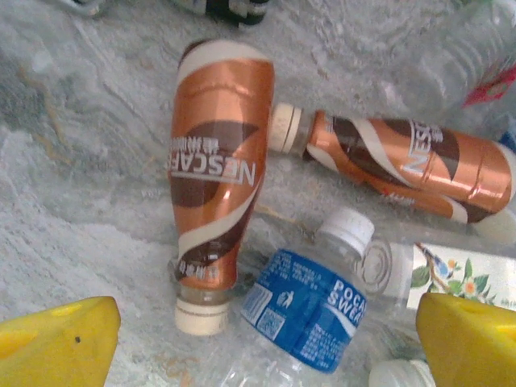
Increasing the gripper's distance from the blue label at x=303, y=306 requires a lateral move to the left.
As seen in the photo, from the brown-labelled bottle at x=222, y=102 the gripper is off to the right.
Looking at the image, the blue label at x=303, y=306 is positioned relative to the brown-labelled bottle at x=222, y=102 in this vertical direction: down.
